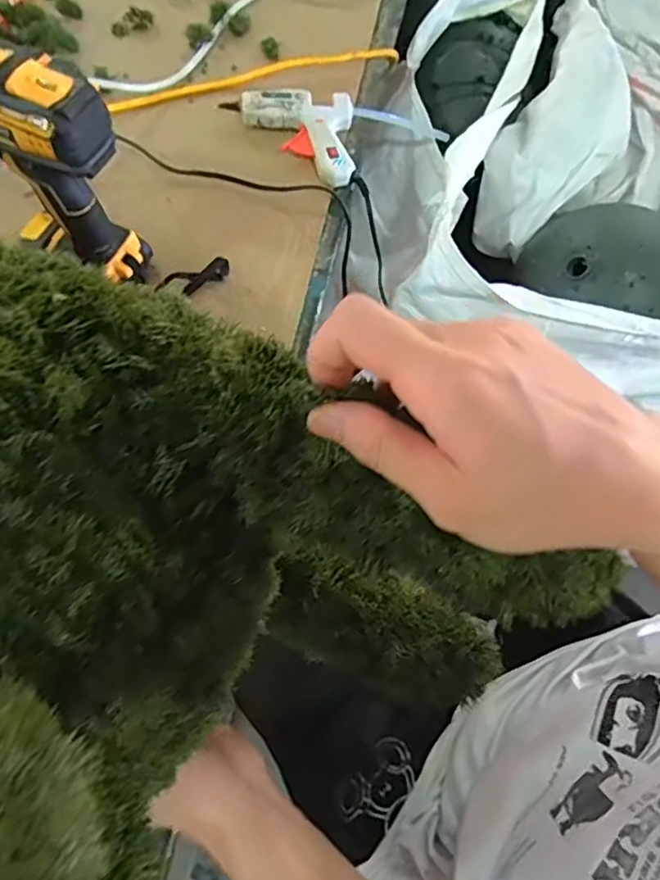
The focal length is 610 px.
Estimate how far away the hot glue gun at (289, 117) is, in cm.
62.2
